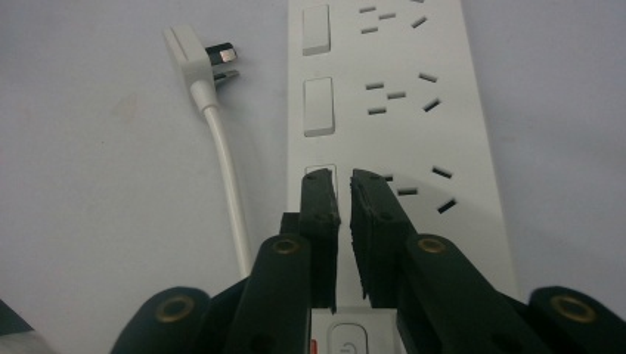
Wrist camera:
**Question:** Depth to the spot at (226, 211), please.
**Answer:** Roughly 17.3 centimetres

**Question:** How far do you reckon the spot at (186, 282) is from the plug near (194, 56)?
**Answer:** Roughly 11.8 centimetres

**Question:** The spot at (186, 282) and the strip near (399, 95): which one is nearer to the camera?
**Answer:** The strip near (399, 95)

